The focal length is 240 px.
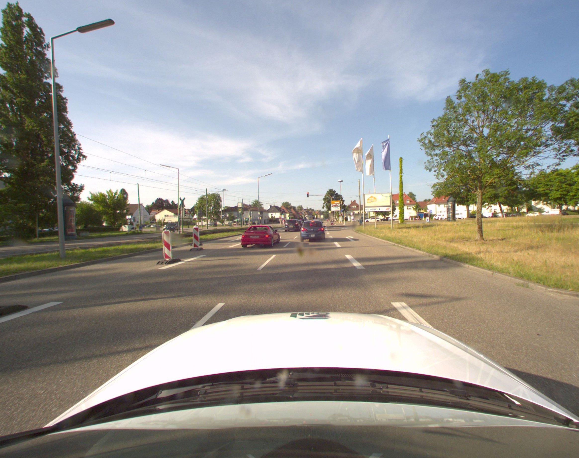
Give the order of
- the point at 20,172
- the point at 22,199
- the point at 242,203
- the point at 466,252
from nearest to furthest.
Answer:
1. the point at 466,252
2. the point at 22,199
3. the point at 20,172
4. the point at 242,203

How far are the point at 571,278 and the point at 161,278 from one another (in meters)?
10.0

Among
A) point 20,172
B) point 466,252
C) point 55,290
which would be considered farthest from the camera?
point 20,172

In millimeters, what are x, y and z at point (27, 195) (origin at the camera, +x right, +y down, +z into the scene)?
(-35306, -4577, 35308)

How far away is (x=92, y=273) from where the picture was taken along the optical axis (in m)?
7.75

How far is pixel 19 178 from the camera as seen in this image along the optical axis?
34.1 m

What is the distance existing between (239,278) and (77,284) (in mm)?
3948

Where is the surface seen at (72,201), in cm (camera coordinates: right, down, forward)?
(-3203, -417, 3814)

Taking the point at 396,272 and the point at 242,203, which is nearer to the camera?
the point at 396,272

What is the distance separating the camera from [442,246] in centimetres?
1137

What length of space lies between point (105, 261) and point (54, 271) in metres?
1.75

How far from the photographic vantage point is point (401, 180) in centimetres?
4092

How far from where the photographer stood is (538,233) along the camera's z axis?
42.0 ft

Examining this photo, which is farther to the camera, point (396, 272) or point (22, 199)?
point (22, 199)

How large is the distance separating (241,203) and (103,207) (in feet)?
116

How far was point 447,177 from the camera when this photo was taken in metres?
15.3

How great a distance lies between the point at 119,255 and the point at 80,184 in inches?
1519

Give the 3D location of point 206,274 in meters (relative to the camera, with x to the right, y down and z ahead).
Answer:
(-2.36, 1.28, 7.17)

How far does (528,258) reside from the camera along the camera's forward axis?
303 inches

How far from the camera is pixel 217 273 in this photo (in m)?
7.17

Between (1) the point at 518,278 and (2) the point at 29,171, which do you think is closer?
(1) the point at 518,278

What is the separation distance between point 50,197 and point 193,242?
107 ft

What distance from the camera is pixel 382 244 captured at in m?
13.9
